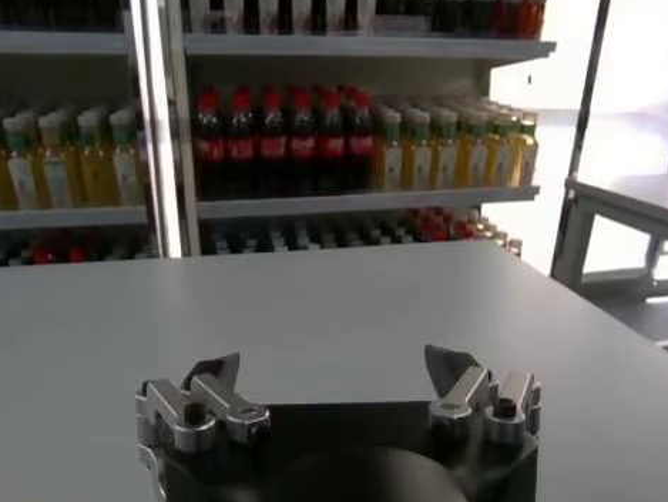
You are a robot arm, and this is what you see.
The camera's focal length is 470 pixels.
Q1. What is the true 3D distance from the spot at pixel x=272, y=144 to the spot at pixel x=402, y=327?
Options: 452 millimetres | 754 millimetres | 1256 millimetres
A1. 754 millimetres

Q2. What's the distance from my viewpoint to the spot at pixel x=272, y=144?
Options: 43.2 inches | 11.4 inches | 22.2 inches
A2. 43.2 inches

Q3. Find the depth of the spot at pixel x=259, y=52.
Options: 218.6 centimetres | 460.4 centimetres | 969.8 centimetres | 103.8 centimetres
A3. 103.8 centimetres

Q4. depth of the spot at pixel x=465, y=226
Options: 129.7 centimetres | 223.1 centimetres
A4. 129.7 centimetres

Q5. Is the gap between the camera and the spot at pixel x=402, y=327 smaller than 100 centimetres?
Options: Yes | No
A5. Yes

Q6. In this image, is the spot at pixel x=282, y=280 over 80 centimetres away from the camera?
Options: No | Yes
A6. No

